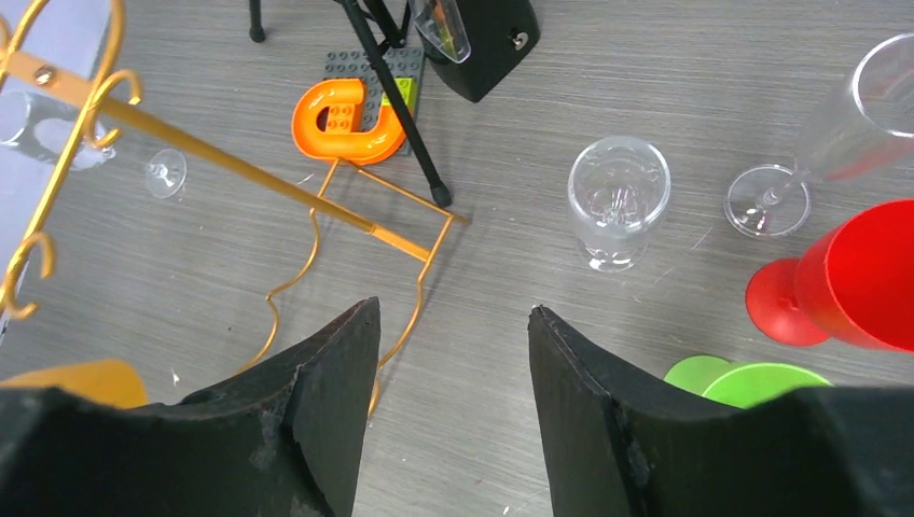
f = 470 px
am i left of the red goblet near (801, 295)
yep
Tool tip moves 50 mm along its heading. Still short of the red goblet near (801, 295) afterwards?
yep
